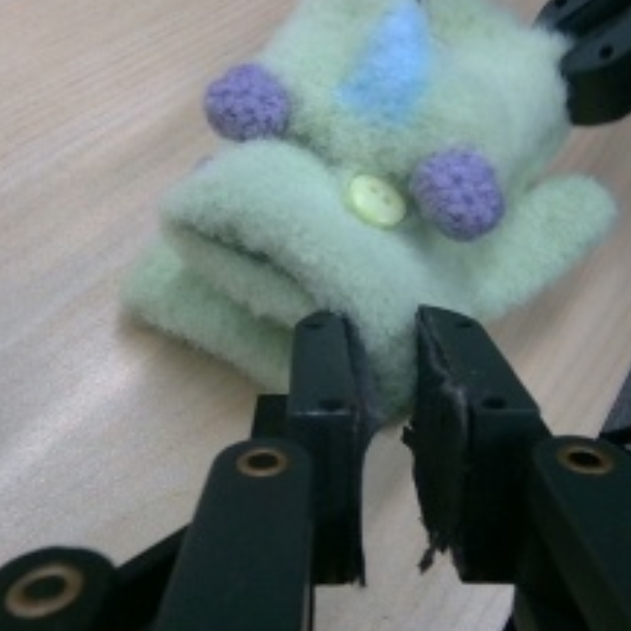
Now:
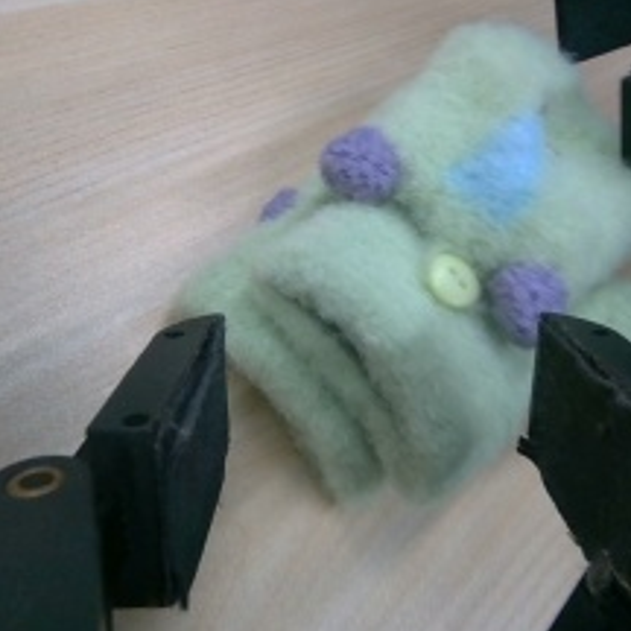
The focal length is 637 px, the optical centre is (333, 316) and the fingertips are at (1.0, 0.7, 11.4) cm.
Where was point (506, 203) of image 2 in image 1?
[400, 100]
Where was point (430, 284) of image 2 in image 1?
[355, 206]
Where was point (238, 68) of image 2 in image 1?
[124, 49]
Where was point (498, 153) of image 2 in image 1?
[378, 52]
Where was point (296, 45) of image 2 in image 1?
[182, 13]
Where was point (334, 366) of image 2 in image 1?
[274, 299]
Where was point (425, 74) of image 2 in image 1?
[301, 4]
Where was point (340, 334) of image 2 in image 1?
[273, 263]
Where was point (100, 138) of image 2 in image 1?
out of view
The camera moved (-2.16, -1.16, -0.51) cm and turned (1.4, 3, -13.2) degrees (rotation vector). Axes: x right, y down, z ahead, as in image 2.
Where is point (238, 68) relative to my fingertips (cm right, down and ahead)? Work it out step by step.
Same point in image 1: (124, 49)
Lens distortion: small
Corrected for the turn = (124, 49) rotated by (-1.4, -3, 13.2) degrees = (155, 18)
Parallax in x = 155 - 238 = -83 px
Pixels from centre = 155 - 333 = -178 px
Depth = (focal length × move right - pixels from centre × move ahead) / parallax = (637 × (-2.16) - (-178) × (-0.51)) / (-83) = (-1375.92 - 90.78) / (-83) = -1466.7 / (-83) = 17.7 cm
Right of the camera = (x - centre x) × depth / focal length = (238 - 333) × 17.7 / 637 = -2.6 cm
Down from the camera = (y - centre y) × depth / focal length = (68 - 316) × 17.7 / 637 = -6.9 cm
Offset = (right, down, depth) - fingertips = (-2.6, -6.9, 17.7) - (1.0, 0.7, 11.4) = (-3.6, -7.6, 6.3) cm
If I closed now, would that point be between the fingertips? no
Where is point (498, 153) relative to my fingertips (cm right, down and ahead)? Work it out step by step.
Same point in image 1: (378, 52)
Lens distortion: small
Corrected for the turn = (378, 52) rotated by (-1.4, -3, 13.2) degrees = (401, 84)
Parallax in x = 401 - 498 = -97 px
Pixels from centre = 401 - 333 = 68 px
Depth = (focal length × move right - pixels from centre × move ahead) / parallax = (637 × (-2.16) - 68 × (-0.51)) / (-97) = (-1375.92 - (-34.68)) / (-97) = -1341.24 / (-97) = 13.8 cm
Right of the camera = (x - centre x) × depth / focal length = (498 - 333) × 13.8 / 637 = 3.6 cm
Down from the camera = (y - centre y) × depth / focal length = (153 - 316) × 13.8 / 637 = -3.5 cm
Offset = (right, down, depth) - fingertips = (3.6, -3.5, 13.8) - (1.0, 0.7, 11.4) = (2.6, -4.2, 2.4) cm
If I closed now, would that point be between the fingertips? no
